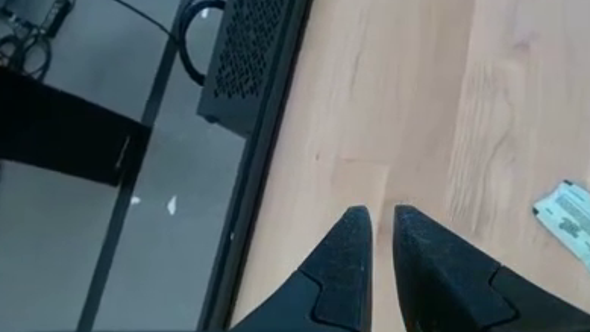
Depth reading at the point at (263, 169)?
=> 45 cm
How far away does the point at (258, 50) sit from the point where this was shot?
=> 89 cm
Which is further into the scene, the point at (146, 240) or the point at (249, 269)?
=> The point at (146, 240)
